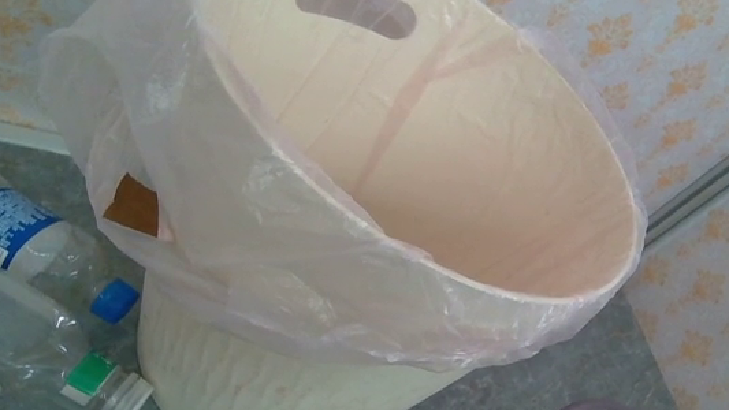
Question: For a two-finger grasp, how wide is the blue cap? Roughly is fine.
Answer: 3 centimetres

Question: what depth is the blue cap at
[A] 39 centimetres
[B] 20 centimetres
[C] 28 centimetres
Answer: A

